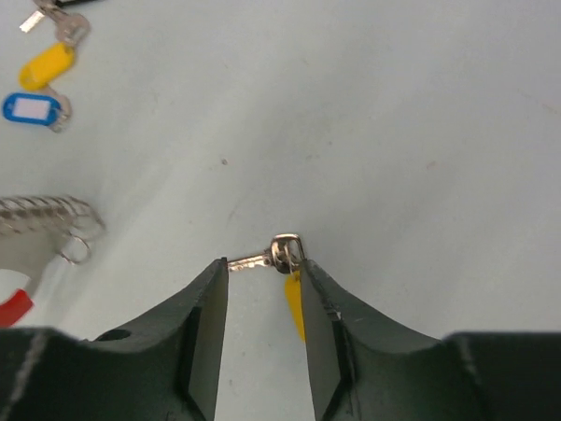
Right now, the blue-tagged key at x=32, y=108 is 23 cm from the gripper tips.
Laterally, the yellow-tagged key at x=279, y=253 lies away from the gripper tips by 1 cm right.
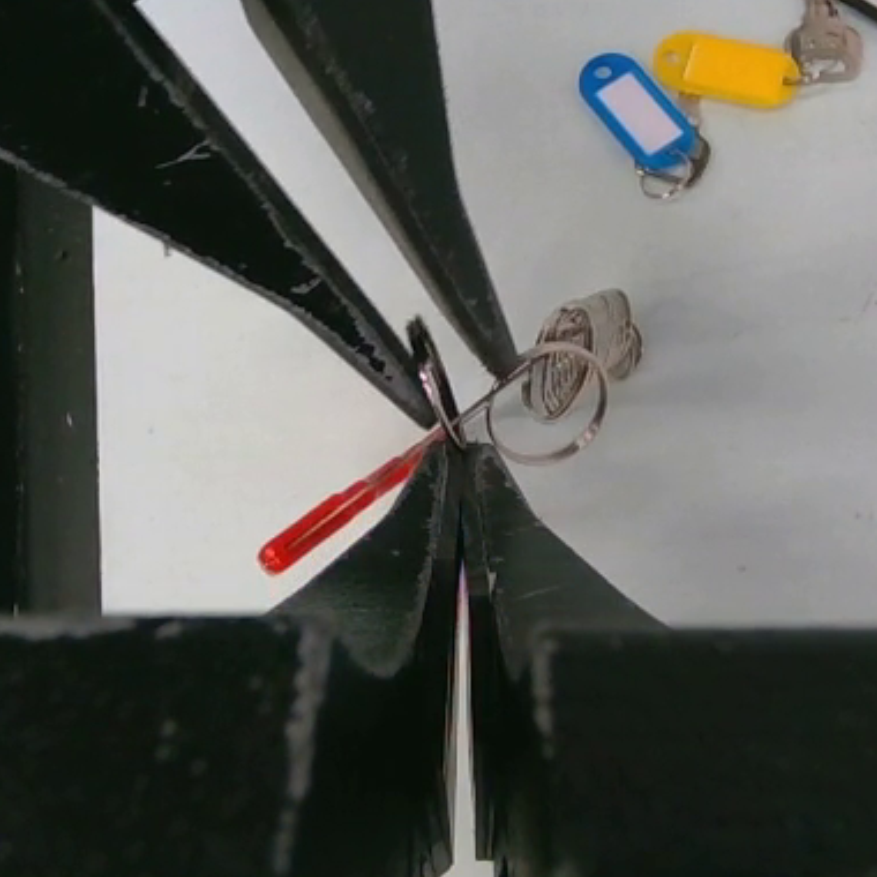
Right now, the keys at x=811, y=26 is 23 cm from the gripper tips.
